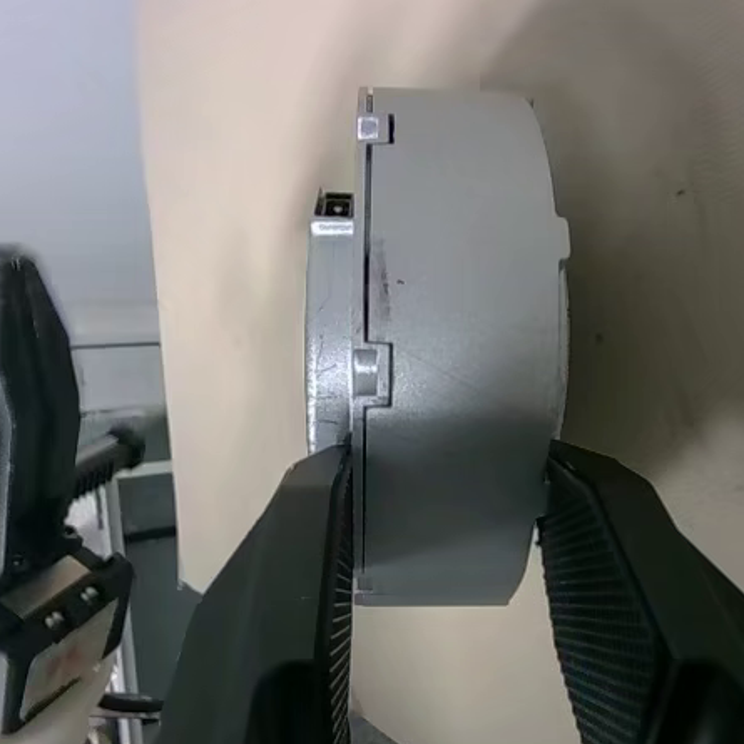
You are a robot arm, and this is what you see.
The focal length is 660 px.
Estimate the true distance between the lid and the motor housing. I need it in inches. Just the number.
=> 0.7
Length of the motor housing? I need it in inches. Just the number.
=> 3.1
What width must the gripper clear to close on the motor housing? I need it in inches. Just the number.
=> 1.4
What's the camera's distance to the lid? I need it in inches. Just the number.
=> 3.6
